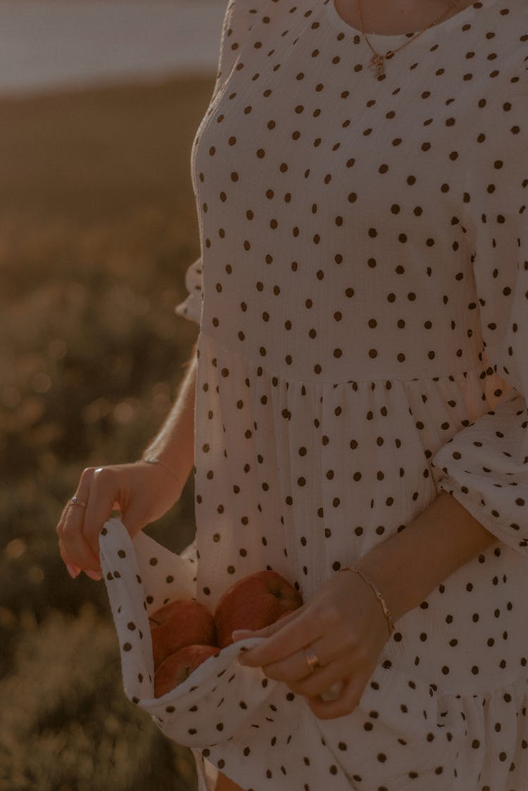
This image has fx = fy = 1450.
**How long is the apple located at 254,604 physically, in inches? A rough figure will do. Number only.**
3

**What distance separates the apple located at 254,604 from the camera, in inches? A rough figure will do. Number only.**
50

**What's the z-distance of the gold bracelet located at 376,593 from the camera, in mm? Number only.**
1180

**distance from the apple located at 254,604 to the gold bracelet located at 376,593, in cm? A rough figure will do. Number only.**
14

